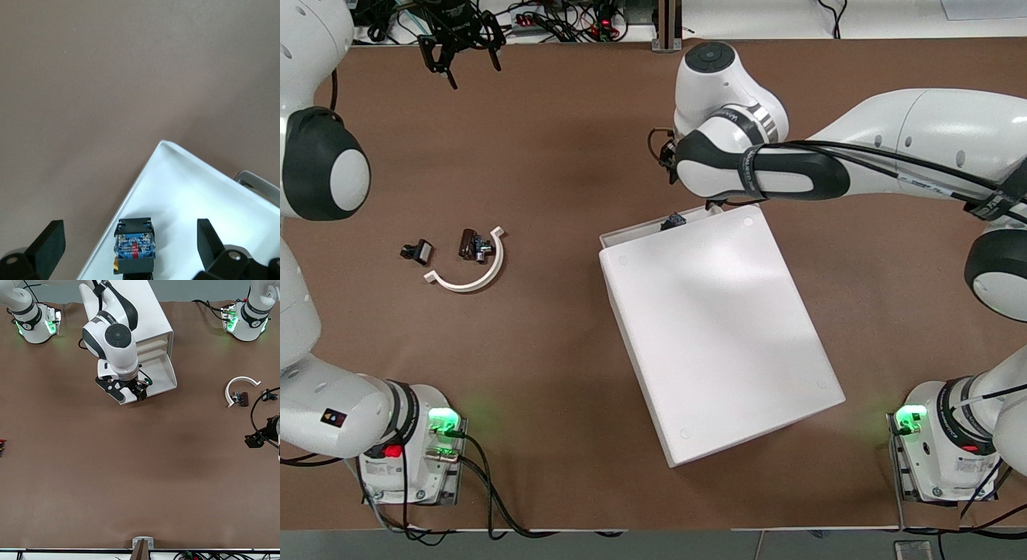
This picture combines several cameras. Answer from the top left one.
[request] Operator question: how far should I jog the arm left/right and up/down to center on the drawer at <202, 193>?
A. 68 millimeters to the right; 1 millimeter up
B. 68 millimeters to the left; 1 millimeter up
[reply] A. 68 millimeters to the right; 1 millimeter up
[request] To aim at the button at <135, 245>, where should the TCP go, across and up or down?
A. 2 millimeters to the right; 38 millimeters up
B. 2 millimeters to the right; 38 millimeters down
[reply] B. 2 millimeters to the right; 38 millimeters down
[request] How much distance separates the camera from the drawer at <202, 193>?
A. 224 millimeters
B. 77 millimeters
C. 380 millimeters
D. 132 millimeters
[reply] A. 224 millimeters
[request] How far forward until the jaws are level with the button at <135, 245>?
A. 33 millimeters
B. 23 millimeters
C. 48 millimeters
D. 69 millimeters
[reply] A. 33 millimeters
